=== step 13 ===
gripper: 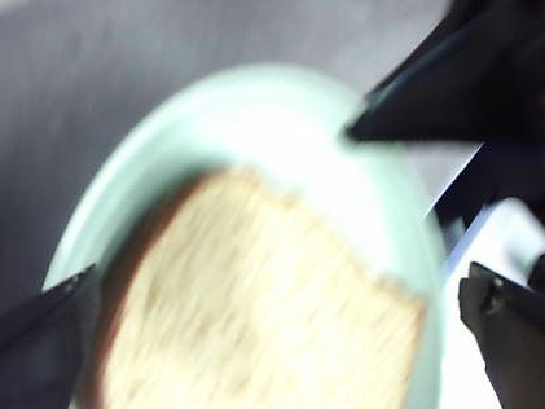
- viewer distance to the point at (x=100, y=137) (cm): 36
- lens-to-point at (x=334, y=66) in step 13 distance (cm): 48
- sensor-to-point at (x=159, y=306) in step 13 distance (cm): 16
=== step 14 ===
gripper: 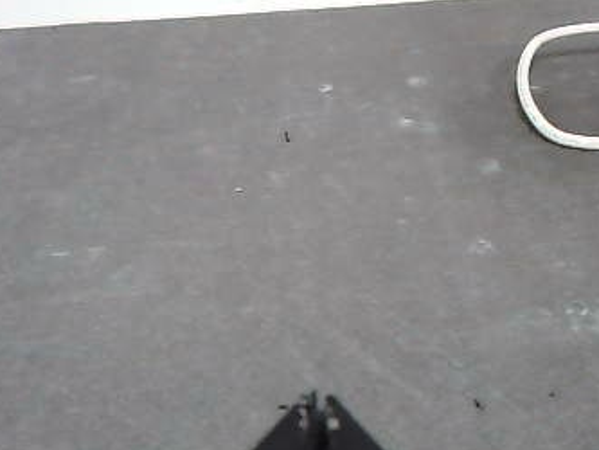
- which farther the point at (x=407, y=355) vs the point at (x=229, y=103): point at (x=229, y=103)
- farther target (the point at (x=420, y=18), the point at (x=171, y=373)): point at (x=420, y=18)
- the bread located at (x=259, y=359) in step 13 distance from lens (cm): 16
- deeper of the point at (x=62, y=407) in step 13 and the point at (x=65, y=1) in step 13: point at (x=65, y=1) in step 13
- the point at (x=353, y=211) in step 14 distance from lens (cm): 43
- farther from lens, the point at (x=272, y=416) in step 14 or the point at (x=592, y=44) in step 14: point at (x=592, y=44) in step 14
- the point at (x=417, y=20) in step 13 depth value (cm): 54
